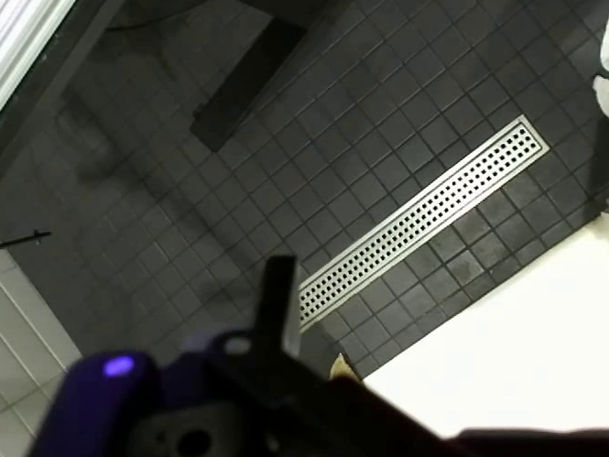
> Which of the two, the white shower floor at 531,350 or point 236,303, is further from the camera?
I think point 236,303.
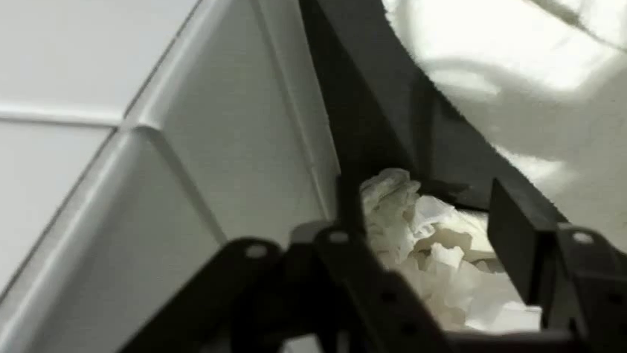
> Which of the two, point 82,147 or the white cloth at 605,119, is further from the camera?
I think the white cloth at 605,119.
